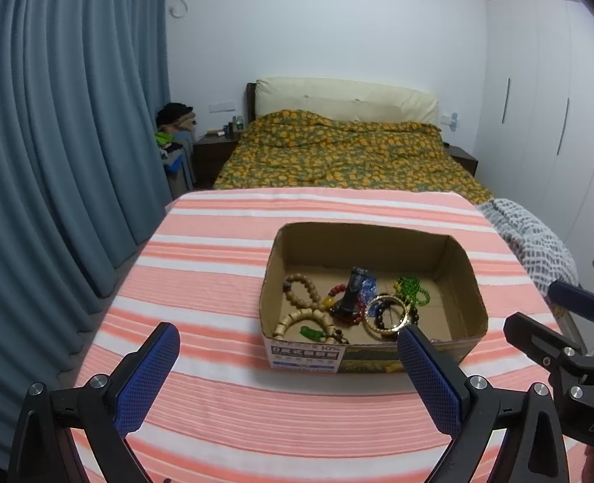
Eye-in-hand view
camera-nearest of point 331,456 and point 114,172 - Point 331,456
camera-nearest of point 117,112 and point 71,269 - Point 71,269
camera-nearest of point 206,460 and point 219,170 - Point 206,460
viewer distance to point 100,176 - 1188 mm
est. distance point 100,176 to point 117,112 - 432 mm
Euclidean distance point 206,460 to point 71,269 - 1321 mm
